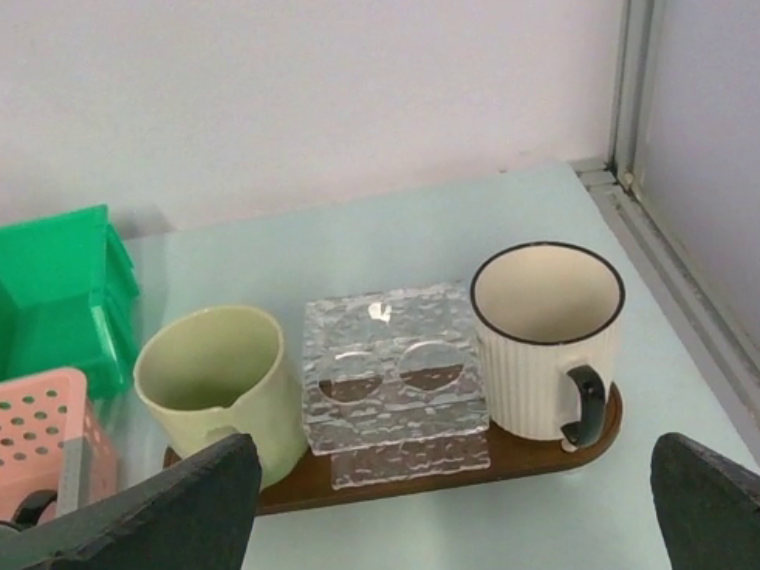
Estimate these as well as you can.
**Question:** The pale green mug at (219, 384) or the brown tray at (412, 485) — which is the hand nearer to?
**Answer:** The brown tray.

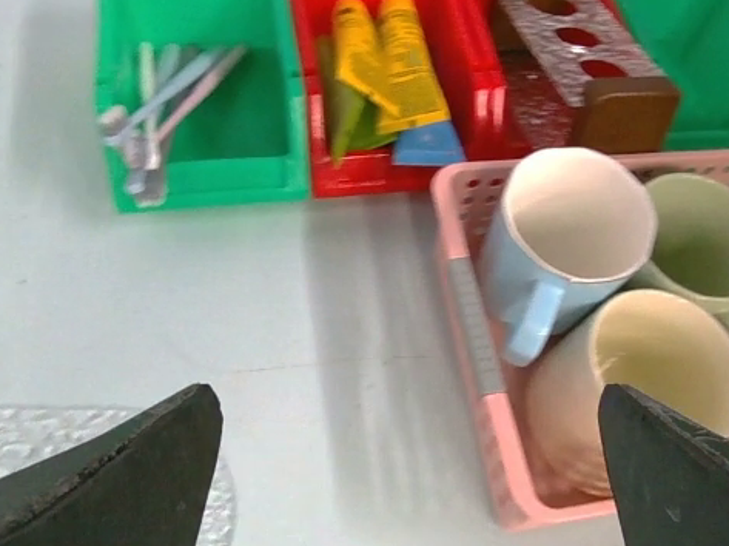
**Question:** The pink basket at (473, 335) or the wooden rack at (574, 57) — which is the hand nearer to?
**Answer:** The pink basket.

